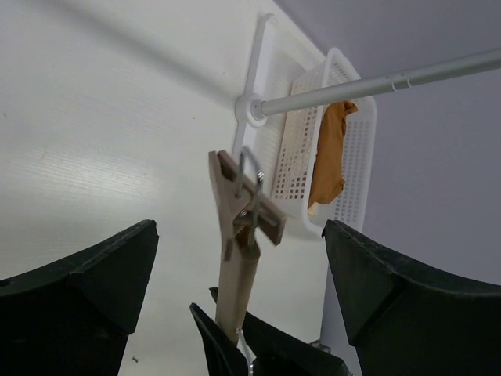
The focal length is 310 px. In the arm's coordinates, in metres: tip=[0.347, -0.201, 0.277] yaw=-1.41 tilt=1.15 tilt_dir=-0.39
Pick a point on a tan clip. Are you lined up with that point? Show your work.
Tan clip: pixel (244, 211)
Where the gripper would land if it went straight down: (240, 225)
Error right in the picture ≈ -0.006 m
Error up in the picture ≈ 0.007 m
Picture right, in the arm's axes = (cos(yaw), sin(yaw)) = (cos(-1.41), sin(-1.41)) = (0.160, -0.987)
Picture up, in the arm's axes = (-sin(yaw), cos(yaw)) = (0.987, 0.160)
Move = error right × picture right + error up × picture up = -0.006 × (0.160, -0.987) + 0.007 × (0.987, 0.160) = (0.006, 0.007) m
Goal = tip + move = (0.347, -0.201) + (0.006, 0.007) = (0.353, -0.194) m
Distance to move = √(0.006² + 0.007²) = 0.009 m
Lined up (within 0.02 m)? 0.009 < 0.02, so yes
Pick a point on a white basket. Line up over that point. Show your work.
White basket: pixel (298, 149)
Where the gripper would land if it went straight down: (240, 225)
Error right in the picture ≈ 0.372 m
Error up in the picture ≈ 0.095 m
Picture right, in the arm's axes = (cos(yaw), sin(yaw)) = (cos(-1.41), sin(-1.41)) = (0.160, -0.987)
Picture up, in the arm's axes = (-sin(yaw), cos(yaw)) = (0.987, 0.160)
Move = error right × picture right + error up × picture up = 0.372 × (0.160, -0.987) + 0.095 × (0.987, 0.160) = (0.153, -0.352) m
Goal = tip + move = (0.347, -0.201) + (0.153, -0.352) = (0.500, -0.553) m
Distance to move = √(0.153² + (-0.352)²) = 0.384 m
Lined up already (within 0.02 m)? 0.384 ≥ 0.02, so no
